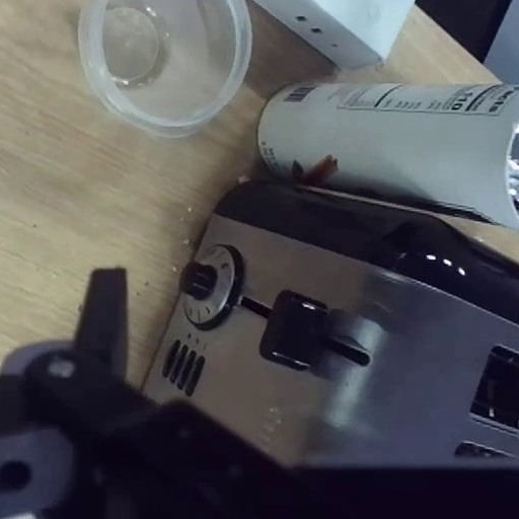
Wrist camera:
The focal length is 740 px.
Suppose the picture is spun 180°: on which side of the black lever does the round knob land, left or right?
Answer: right
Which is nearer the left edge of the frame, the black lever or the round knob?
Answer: the round knob
